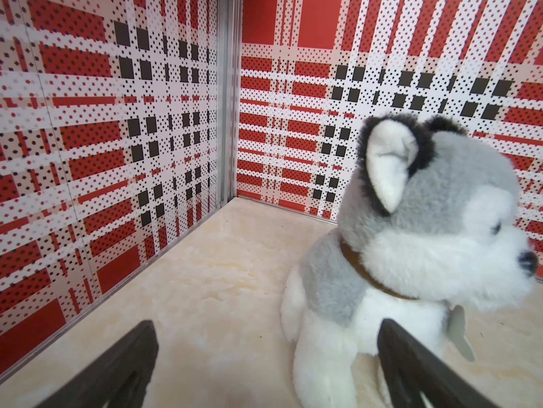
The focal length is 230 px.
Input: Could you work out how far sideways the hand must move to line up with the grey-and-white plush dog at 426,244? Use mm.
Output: For the grey-and-white plush dog at 426,244: 93 mm right.
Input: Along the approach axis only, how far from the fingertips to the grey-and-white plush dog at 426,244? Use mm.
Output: About 45 mm along the axis.
